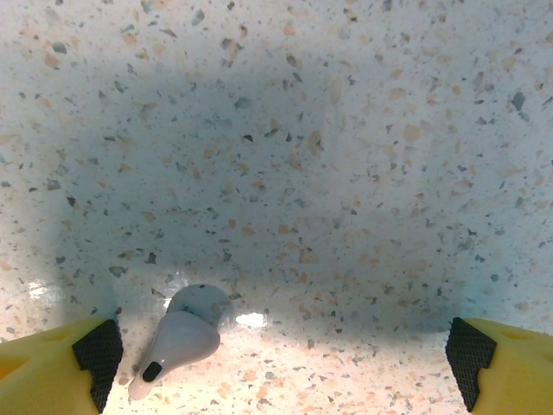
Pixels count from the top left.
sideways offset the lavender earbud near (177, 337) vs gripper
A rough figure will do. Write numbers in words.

left: twenty-seven millimetres

